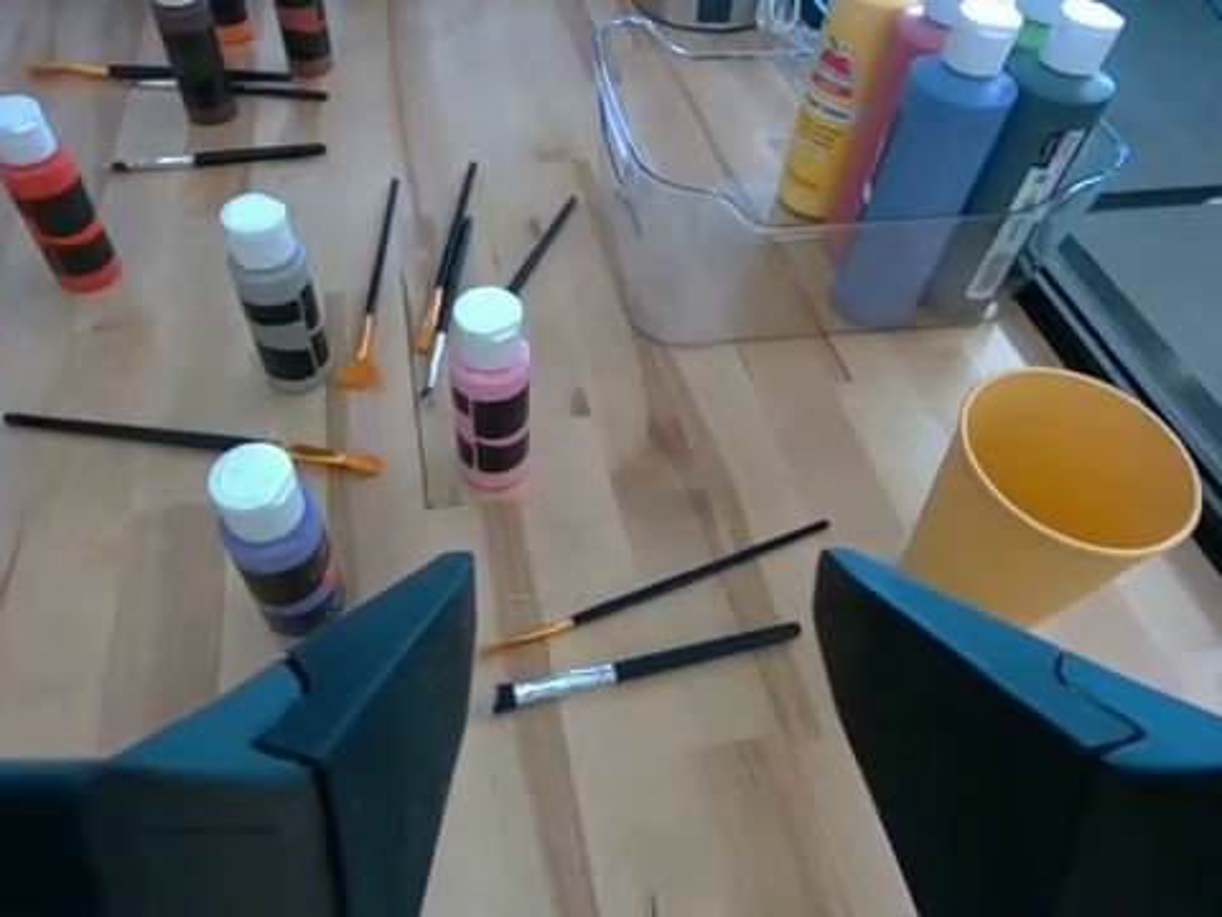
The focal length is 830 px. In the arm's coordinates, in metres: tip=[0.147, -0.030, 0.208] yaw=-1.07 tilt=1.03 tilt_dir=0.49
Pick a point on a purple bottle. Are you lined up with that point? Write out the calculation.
Purple bottle: at (271, 526)
Going straight down, the gripper lands at: (603, 908)
Gap right in the image ≈ -0.111 m
Gap up in the image ≈ 0.095 m
Image right, in the arm's axes = (cos(yaw), sin(yaw)) = (cos(-1.07), sin(-1.07)) = (0.480, -0.877)
Image up, in the arm's axes = (-sin(yaw), cos(yaw)) = (0.877, 0.480)
Move = gap right × image right + gap up × image up = -0.111 × (0.480, -0.877) + 0.095 × (0.877, 0.480) = (0.030, 0.143) m
New position = tip + move = (0.147, -0.030) + (0.030, 0.143) = (0.177, 0.113) m
Length of the move = √(0.030² + 0.143²) = 0.146 m
Lined up (within 0.02 m)? 0.146 ≥ 0.02, so no
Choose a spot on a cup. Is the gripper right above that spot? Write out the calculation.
Cup: at (1062, 497)
Going straight down, the gripper lands at: (603, 908)
Gap right in the image ≈ 0.184 m
Gap up in the image ≈ 0.139 m
Image right, in the arm's axes = (cos(yaw), sin(yaw)) = (cos(-1.07), sin(-1.07)) = (0.480, -0.877)
Image up, in the arm's axes = (-sin(yaw), cos(yaw)) = (0.877, 0.480)
Move = gap right × image right + gap up × image up = 0.184 × (0.480, -0.877) + 0.139 × (0.877, 0.480) = (0.210, -0.095) m
New position = tip + move = (0.147, -0.030) + (0.210, -0.095) = (0.357, -0.125) m
Length of the move = √(0.210² + (-0.095)²) = 0.230 m
Lined up (within 0.02 m)? 0.230 ≥ 0.02, so no
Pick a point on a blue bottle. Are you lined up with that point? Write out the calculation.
Blue bottle: at (961, 87)
Going straight down, the gripper lands at: (603, 908)
Gap right in the image ≈ 0.157 m
Gap up in the image ≈ 0.300 m
Image right, in the arm's axes = (cos(yaw), sin(yaw)) = (cos(-1.07), sin(-1.07)) = (0.480, -0.877)
Image up, in the arm's axes = (-sin(yaw), cos(yaw)) = (0.877, 0.480)
Move = gap right × image right + gap up × image up = 0.157 × (0.480, -0.877) + 0.300 × (0.877, 0.480) = (0.338, 0.006) m
New position = tip + move = (0.147, -0.030) + (0.338, 0.006) = (0.485, -0.024) m
Length of the move = √(0.338² + 0.006²) = 0.338 m
Lined up (within 0.02 m)? 0.338 ≥ 0.02, so no
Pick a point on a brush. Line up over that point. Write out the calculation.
Brush: at (355, 378)
Going straight down, the gripper lands at: (603, 908)
Gap right in the image ≈ -0.125 m
Gap up in the image ≈ 0.238 m
Image right, in the arm's axes = (cos(yaw), sin(yaw)) = (cos(-1.07), sin(-1.07)) = (0.480, -0.877)
Image up, in the arm's axes = (-sin(yaw), cos(yaw)) = (0.877, 0.480)
Move = gap right × image right + gap up × image up = -0.125 × (0.480, -0.877) + 0.238 × (0.877, 0.480) = (0.149, 0.224) m
New position = tip + move = (0.147, -0.030) + (0.149, 0.224) = (0.296, 0.194) m
Length of the move = √(0.149² + 0.224²) = 0.269 m
Lined up to begin with (within 0.02 m)? 0.269 ≥ 0.02, so no
